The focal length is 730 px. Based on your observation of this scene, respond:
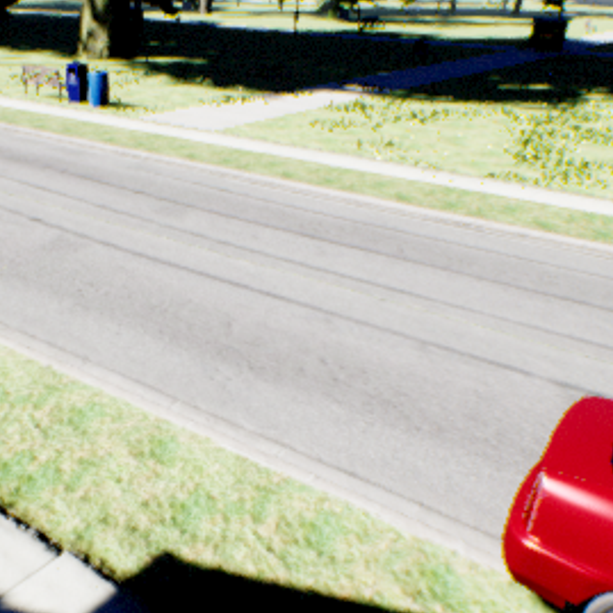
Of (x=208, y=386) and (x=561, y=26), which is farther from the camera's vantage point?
(x=561, y=26)

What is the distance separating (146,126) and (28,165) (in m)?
5.25

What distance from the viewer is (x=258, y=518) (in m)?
5.79

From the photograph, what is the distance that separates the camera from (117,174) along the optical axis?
1625cm

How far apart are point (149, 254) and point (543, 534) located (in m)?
8.22

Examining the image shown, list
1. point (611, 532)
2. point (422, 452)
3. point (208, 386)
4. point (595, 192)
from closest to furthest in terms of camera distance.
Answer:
point (611, 532), point (422, 452), point (208, 386), point (595, 192)

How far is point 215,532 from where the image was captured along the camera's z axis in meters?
5.57

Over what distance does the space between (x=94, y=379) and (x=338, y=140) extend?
14935 mm

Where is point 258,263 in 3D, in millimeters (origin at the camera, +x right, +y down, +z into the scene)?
(-808, -641, 11657)

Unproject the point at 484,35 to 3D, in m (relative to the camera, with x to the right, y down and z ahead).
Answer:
(12.89, -20.37, 62.90)

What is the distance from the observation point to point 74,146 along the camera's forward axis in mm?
18600

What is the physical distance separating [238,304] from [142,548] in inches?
203

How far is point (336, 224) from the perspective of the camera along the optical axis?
13920 mm

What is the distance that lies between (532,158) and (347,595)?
55.3 ft

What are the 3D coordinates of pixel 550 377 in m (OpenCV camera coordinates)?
(2.69, 0.86, 8.96)

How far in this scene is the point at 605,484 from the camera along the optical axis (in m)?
4.80

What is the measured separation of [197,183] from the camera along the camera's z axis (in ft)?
52.5

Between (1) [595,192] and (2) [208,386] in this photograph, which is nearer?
(2) [208,386]

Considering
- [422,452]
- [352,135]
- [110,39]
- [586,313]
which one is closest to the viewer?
[422,452]

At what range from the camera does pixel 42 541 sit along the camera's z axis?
5.19 meters

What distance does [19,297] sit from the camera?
9.64 m

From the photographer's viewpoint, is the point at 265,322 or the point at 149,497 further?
the point at 265,322

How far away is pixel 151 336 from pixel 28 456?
300 centimetres
